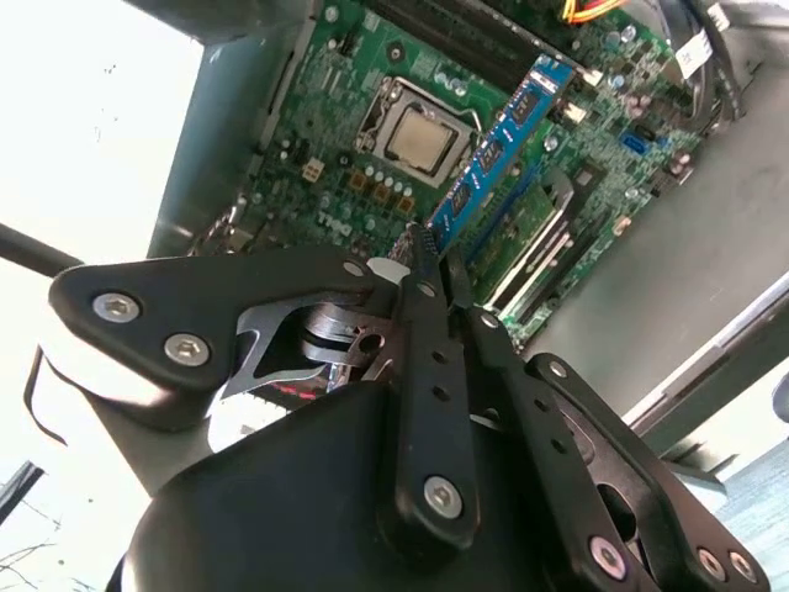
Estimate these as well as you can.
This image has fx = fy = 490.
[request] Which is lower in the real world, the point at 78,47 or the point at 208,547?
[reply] point at 78,47
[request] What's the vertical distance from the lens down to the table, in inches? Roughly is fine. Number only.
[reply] 7
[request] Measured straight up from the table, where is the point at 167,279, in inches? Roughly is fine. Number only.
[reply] 4
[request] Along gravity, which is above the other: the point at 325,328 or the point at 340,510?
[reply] point at 340,510
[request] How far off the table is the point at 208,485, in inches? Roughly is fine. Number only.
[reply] 6
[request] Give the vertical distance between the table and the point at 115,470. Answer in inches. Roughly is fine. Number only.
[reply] 5
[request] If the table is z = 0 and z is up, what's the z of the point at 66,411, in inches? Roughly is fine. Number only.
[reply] 5
